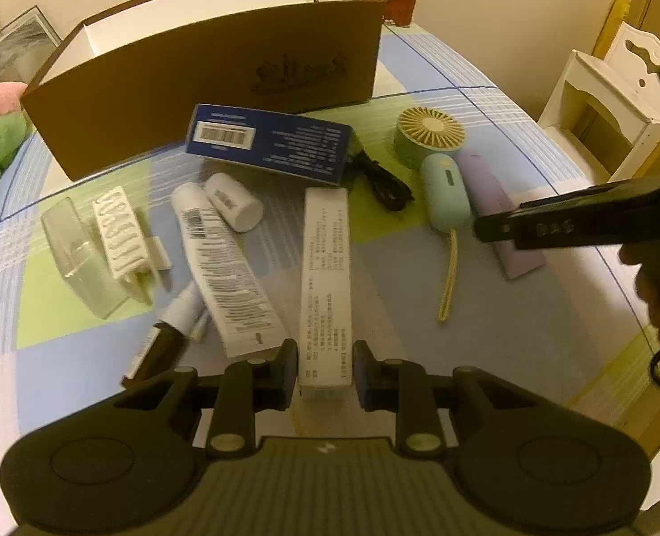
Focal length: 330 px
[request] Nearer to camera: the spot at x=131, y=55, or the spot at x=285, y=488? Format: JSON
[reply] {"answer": "spot at x=285, y=488"}
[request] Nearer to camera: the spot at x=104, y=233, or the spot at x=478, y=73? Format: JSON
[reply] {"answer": "spot at x=104, y=233"}
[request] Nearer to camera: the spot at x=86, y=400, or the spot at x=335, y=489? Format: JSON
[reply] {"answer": "spot at x=335, y=489"}
